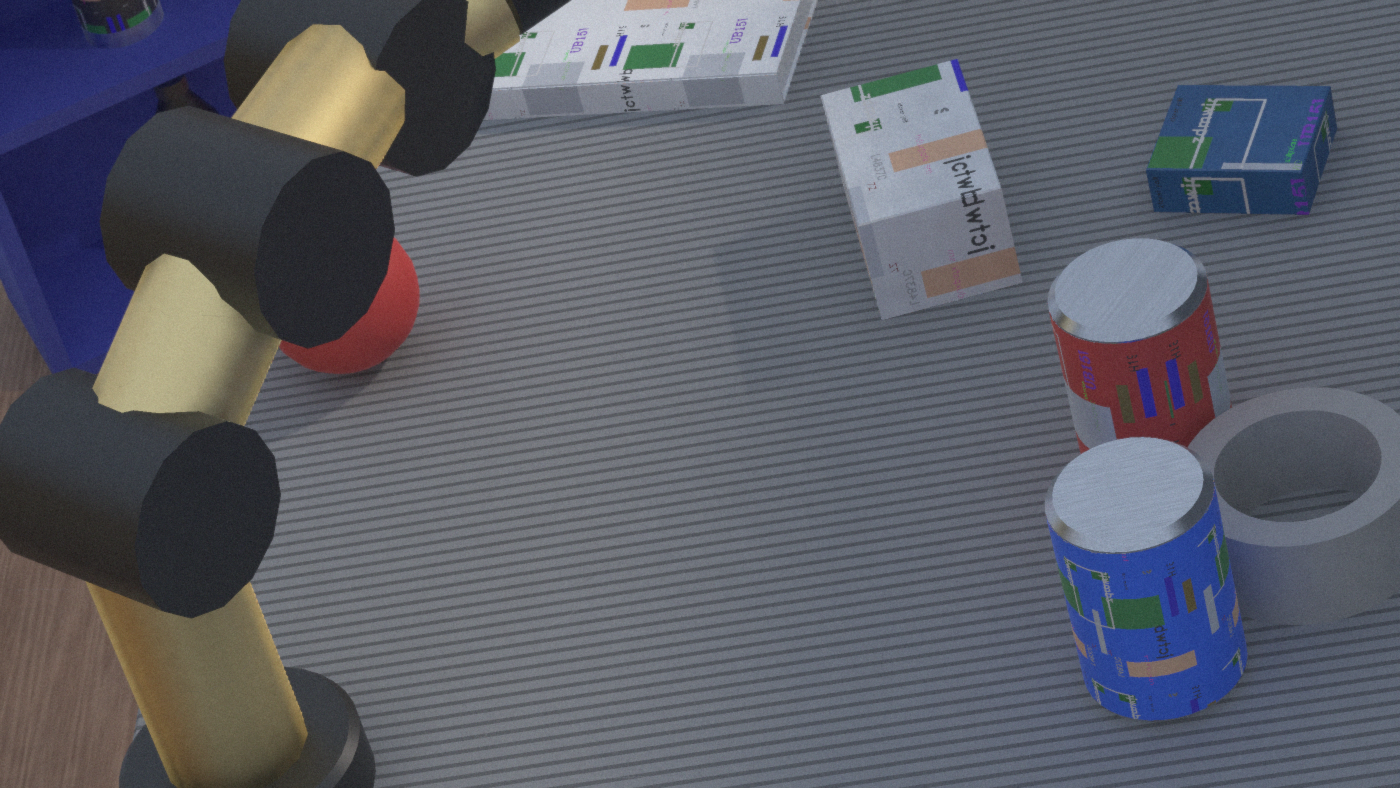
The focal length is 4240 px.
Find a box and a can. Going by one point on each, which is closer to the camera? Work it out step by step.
Box: pixel (921, 189), depth: about 211.7 cm
Can: pixel (1138, 343), depth: about 192.0 cm
Depths: 192.0 < 211.7
Answer: can
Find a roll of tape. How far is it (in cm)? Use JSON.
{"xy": [1299, 457], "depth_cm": 196.4}
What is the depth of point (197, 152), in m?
1.845
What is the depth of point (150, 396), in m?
1.827
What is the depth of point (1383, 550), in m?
1.891
